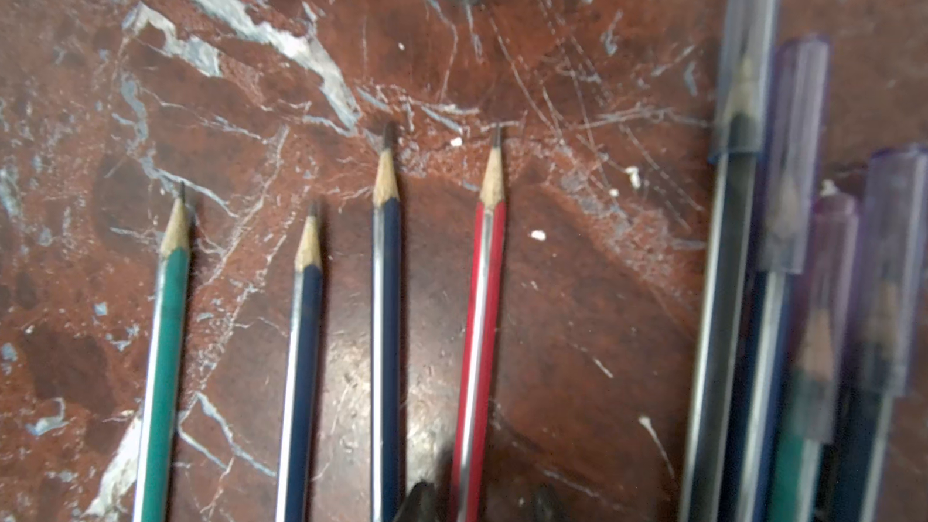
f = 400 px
- To get my fingers lined up with the dark pencil at [299, 405], which way and how far do I move sideways? I need it in cm. Round it. Use signs: + is right.
= -5
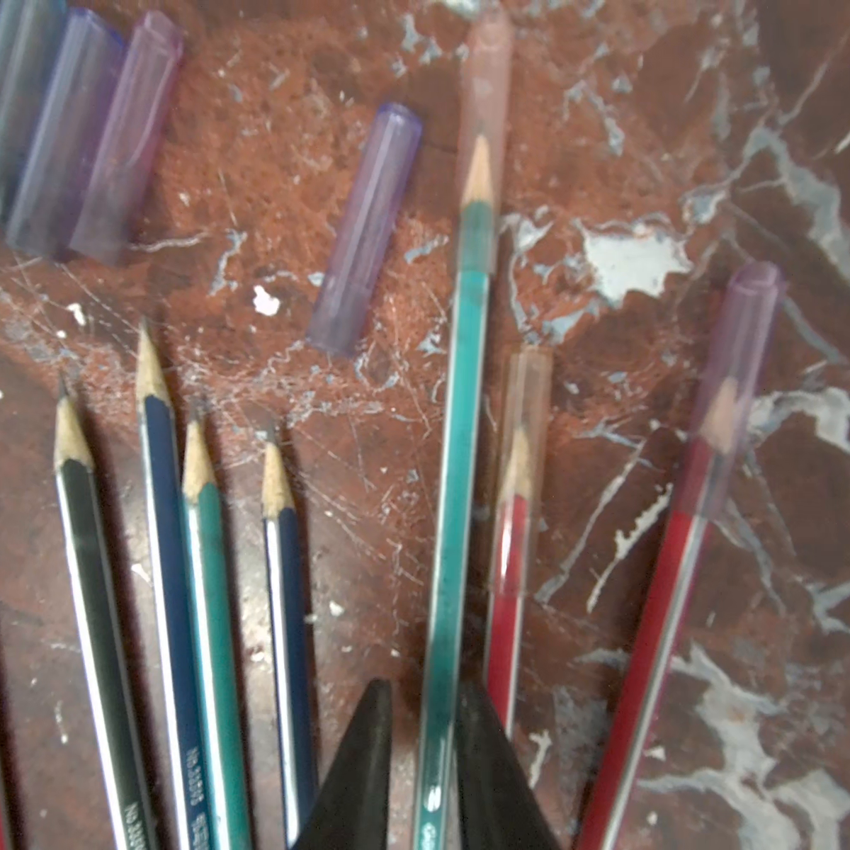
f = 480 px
- To get my fingers lined up with the teal pencil at [211, 606], which way and how far do I move sideways? I need it in cm. Round it. Count right as positive.
= -5
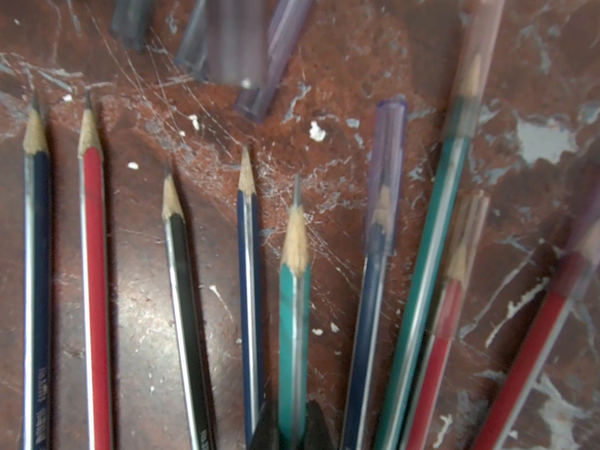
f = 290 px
- To get my fingers lined up with the teal pencil at [477, 52], which way and how far do I move sideways? I need it in cm. Round it. Count right as positive.
= 6
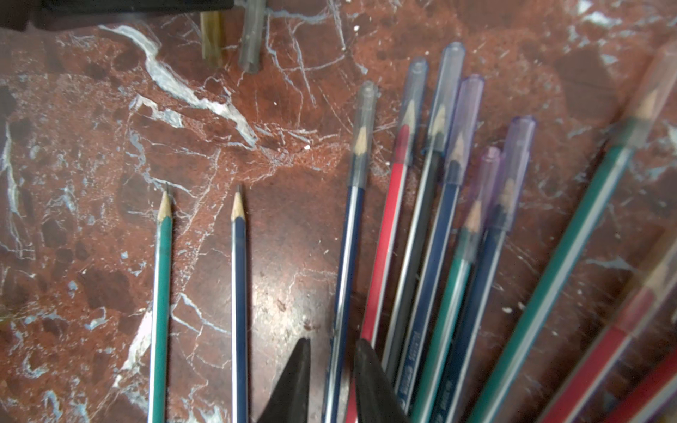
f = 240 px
- To get my fingers lined up with the green pencil at [508, 365], which way and how far do I move sideways? I need it in cm. Round it. Use signs: + is right.
= 7
